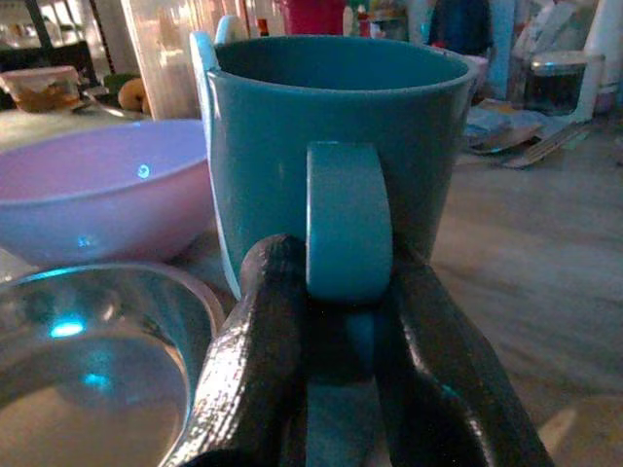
Which object, the spot at (578, 208) or the spot at (548, 341), has more distance to the camera? The spot at (578, 208)
As seen in the photo, which lies farther from the camera: the spot at (606, 126) or the spot at (124, 260)? The spot at (606, 126)
How much extra distance from the camera does the spot at (138, 32) have compared with the spot at (179, 194)? 28.3 centimeters
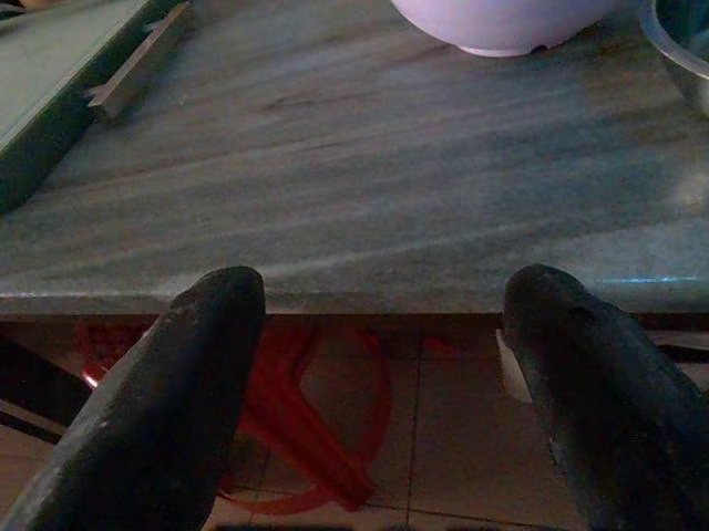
Which object, the spot at (95, 289) or the spot at (127, 204), has more distance to the camera? The spot at (127, 204)
As seen in the photo, which lies farther from the camera: the spot at (544, 287) or the spot at (389, 144)? The spot at (389, 144)
How much extra distance from the camera does the spot at (378, 397) have compared with the spot at (520, 110)? 64.4 centimeters
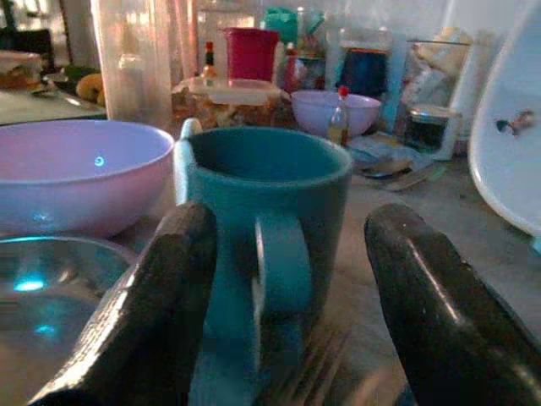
Which object, the spot at (145, 41) or the spot at (393, 192), has more distance to the camera? The spot at (145, 41)
As seen in the photo, which lies farther from the camera: the spot at (293, 225) or the spot at (424, 73)? The spot at (424, 73)
